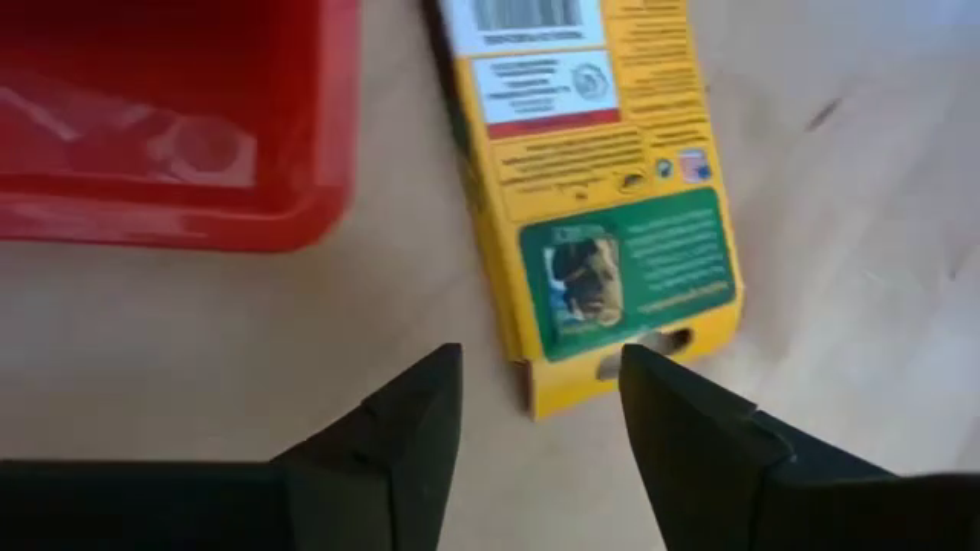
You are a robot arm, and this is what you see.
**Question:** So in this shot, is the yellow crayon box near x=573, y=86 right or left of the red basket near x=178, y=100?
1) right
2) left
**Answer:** 1

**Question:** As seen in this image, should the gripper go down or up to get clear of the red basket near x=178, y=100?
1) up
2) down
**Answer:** 2

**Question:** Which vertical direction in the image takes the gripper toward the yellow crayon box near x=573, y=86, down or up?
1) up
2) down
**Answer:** 1

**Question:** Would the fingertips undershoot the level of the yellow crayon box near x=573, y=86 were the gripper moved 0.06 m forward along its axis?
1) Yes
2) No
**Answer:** 2

